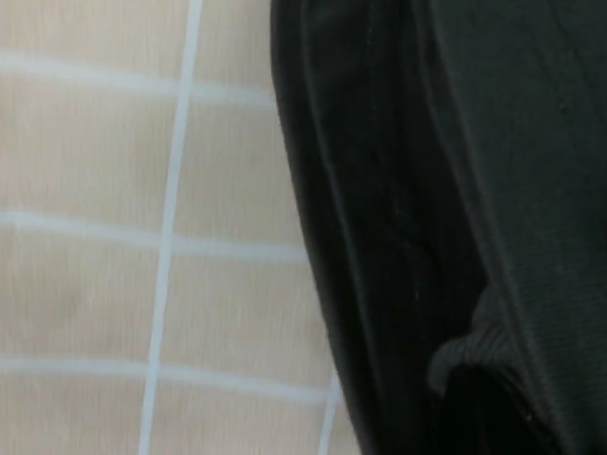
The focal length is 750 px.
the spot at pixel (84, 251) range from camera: 7.0 inches
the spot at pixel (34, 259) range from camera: 6.9 inches
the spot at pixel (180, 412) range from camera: 7.6 inches
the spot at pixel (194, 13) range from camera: 6.6 inches
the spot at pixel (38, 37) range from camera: 6.4 inches
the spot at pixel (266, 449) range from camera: 7.8 inches
